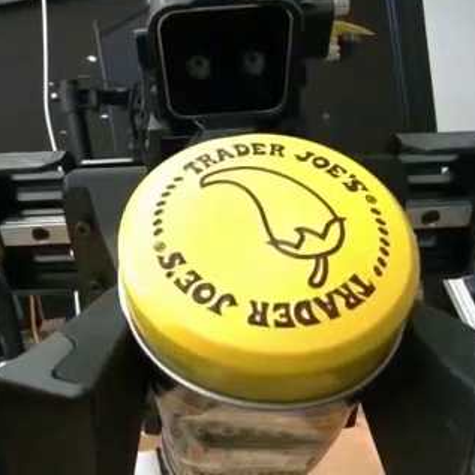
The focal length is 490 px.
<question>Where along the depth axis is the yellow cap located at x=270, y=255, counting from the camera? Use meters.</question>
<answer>approximately 0.070 m</answer>
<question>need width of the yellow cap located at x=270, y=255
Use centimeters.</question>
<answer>approximately 4.3 cm</answer>
